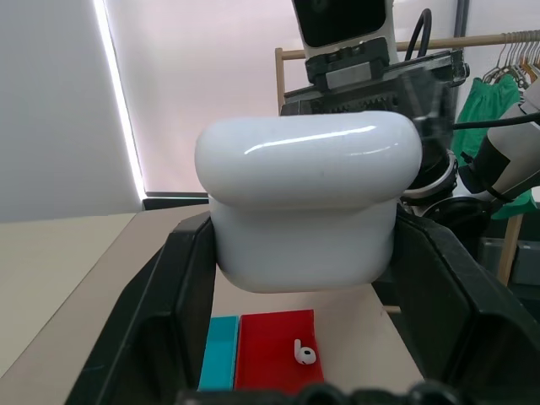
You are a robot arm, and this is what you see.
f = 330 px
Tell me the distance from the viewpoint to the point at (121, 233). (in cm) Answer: That's 62.0 cm.
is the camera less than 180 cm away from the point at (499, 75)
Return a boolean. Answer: true
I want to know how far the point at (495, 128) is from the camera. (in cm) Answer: Somewhere near 30.2 cm.
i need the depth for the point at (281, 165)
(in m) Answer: About 0.072 m.
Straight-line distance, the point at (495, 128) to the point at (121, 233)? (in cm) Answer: It's about 59.6 cm.
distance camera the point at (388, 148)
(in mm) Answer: Estimated at 71 mm.
